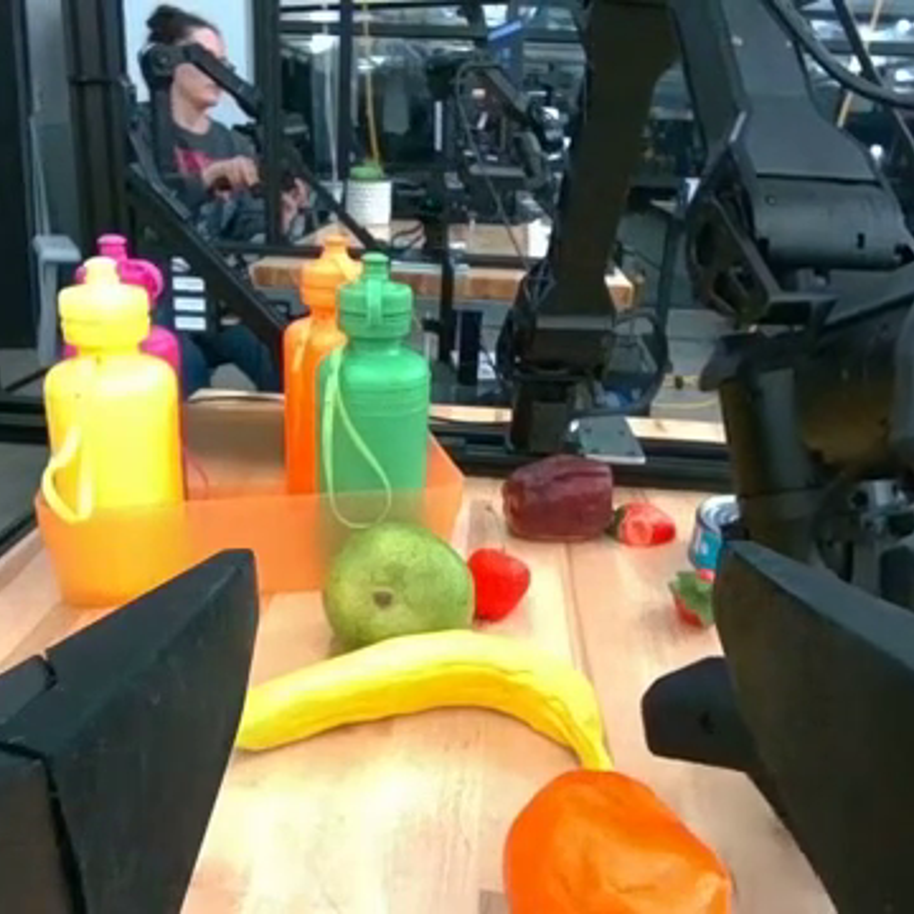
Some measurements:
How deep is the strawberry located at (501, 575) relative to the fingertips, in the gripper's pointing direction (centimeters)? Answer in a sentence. The axial distance from the jaws to the strawberry located at (501, 575) is 33.7 centimeters.
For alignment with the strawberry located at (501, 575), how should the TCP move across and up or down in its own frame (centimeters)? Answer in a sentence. To center the strawberry located at (501, 575) on the tool axis, the gripper moves 3.2 centimeters to the right and 18.6 centimeters down.
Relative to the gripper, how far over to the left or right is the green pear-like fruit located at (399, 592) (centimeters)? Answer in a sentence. For the fingers to line up with the green pear-like fruit located at (399, 592), the hand should shift 2.6 centimeters to the left.
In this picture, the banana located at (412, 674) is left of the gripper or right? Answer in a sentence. Relative to the end effector, the banana located at (412, 674) falls on the left.
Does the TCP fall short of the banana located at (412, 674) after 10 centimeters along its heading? Yes
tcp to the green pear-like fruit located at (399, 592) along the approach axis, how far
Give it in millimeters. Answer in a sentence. Only counting the approach direction, the green pear-like fruit located at (399, 592) is forward of the fingertip plane by 273 millimeters.
